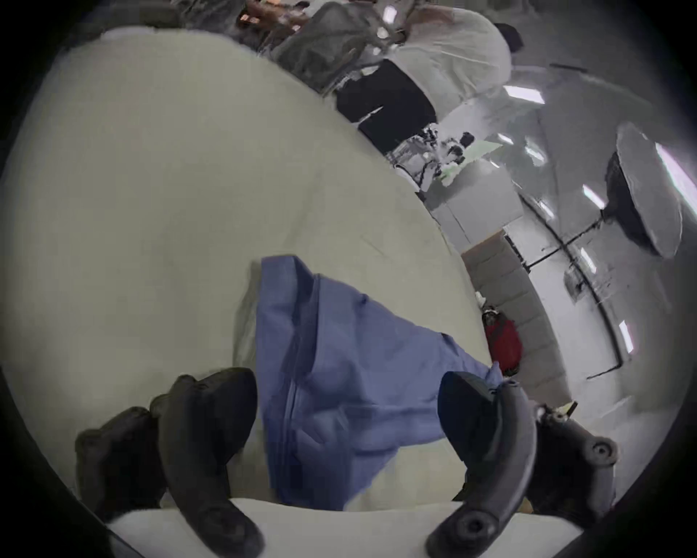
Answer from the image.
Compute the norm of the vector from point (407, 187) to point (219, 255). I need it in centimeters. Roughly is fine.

Looks like 93 centimeters.

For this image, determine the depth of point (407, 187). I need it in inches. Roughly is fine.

I'd say 34 inches.

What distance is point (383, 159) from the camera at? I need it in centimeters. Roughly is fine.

Approximately 79 centimeters.

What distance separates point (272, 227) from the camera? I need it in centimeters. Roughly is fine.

Depth: 16 centimeters.

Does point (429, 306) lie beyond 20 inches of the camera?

no

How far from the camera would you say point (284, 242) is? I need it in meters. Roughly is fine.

Depth: 0.16 meters.

